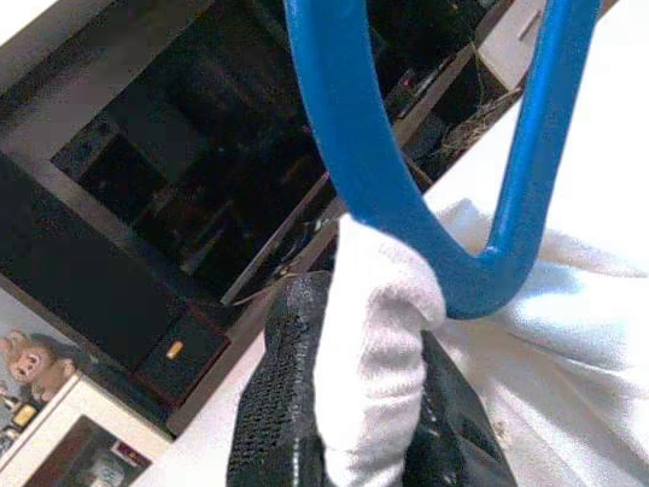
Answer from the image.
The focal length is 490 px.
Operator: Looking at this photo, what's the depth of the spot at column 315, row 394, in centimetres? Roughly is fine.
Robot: 6 centimetres
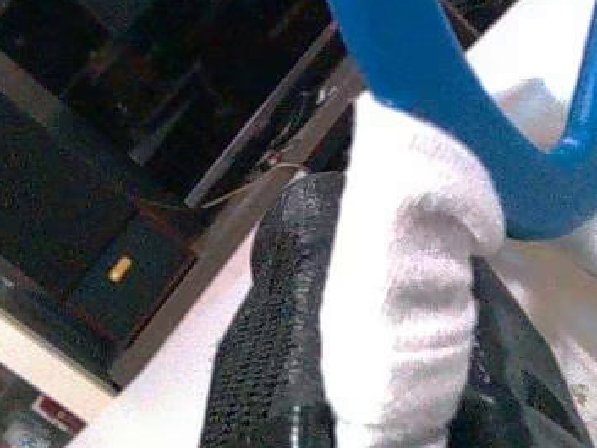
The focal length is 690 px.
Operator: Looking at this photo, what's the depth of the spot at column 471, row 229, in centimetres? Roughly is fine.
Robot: 6 centimetres
